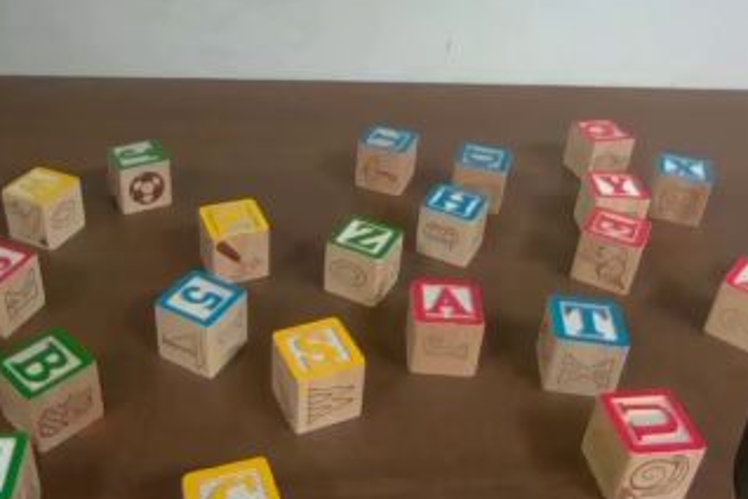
Q: Confirm or deny: the yellow-faced cube located at column 316, row 354 is wider than 2 centimeters. Yes or no?
A: yes
